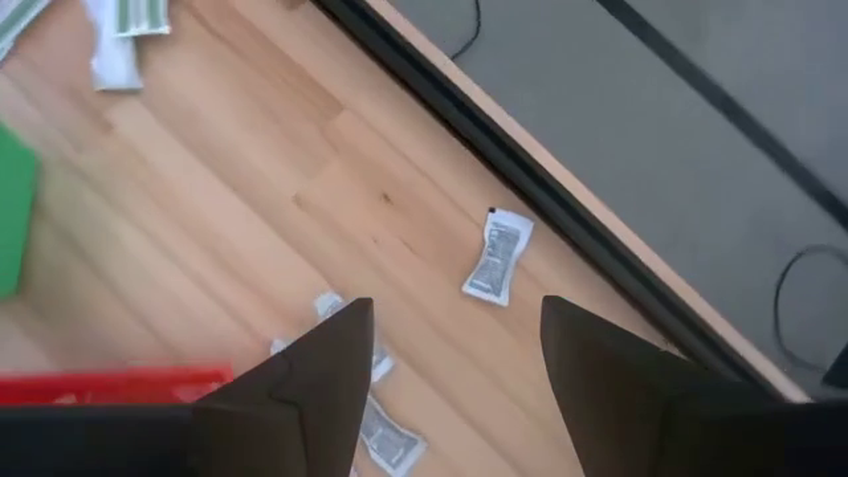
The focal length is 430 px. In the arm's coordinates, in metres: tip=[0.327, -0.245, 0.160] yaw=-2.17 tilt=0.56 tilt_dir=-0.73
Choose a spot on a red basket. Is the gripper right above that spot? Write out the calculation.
Red basket: pixel (139, 384)
Spot straight below the gripper: (417, 320)
Gap right in the picture ≈ -0.147 m
Gap up in the picture ≈ -0.034 m
Picture right, in the arm's axes = (cos(yaw), sin(yaw)) = (cos(-2.17), sin(-2.17)) = (-0.564, -0.826)
Picture up, in the arm's axes = (-sin(yaw), cos(yaw)) = (0.826, -0.564)
Move = gap right × picture right + gap up × picture up = -0.147 × (-0.564, -0.826) + (-0.034) × (0.826, -0.564) = (0.055, 0.141) m
Goal = tip + move = (0.327, -0.245) + (0.055, 0.141) = (0.382, -0.104) m
Distance to move = √(0.055² + 0.141²) = 0.151 m
Lined up (within 0.02 m)? 0.151 ≥ 0.02, so no
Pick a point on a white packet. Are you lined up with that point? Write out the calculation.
White packet: pixel (508, 231)
Spot straight below the gripper: (417, 320)
Gap right in the picture ≈ 0.061 m
Gap up in the picture ≈ 0.058 m
Picture right, in the arm's axes = (cos(yaw), sin(yaw)) = (cos(-2.17), sin(-2.17)) = (-0.564, -0.826)
Picture up, in the arm's axes = (-sin(yaw), cos(yaw)) = (0.826, -0.564)
Move = gap right × picture right + gap up × picture up = 0.061 × (-0.564, -0.826) + 0.058 × (0.826, -0.564) = (0.014, -0.083) m
Goal = tip + move = (0.327, -0.245) + (0.014, -0.083) = (0.341, -0.328) m
Distance to move = √(0.014² + (-0.083)²) = 0.084 m
Lined up (within 0.02 m)? 0.084 ≥ 0.02, so no
